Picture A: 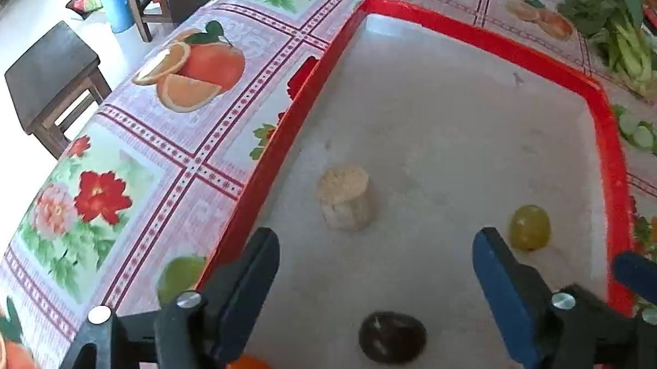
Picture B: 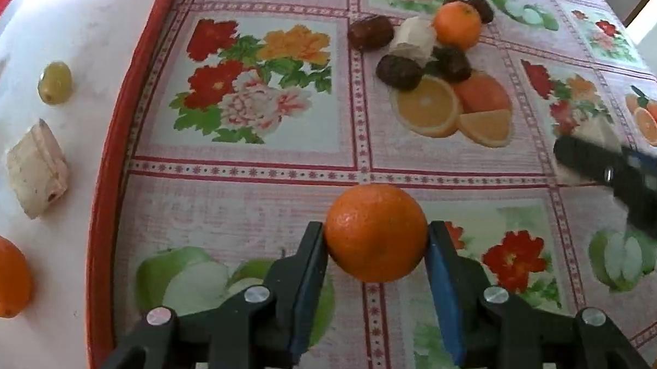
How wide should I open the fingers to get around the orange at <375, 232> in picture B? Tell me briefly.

It's about 3.4 cm across.

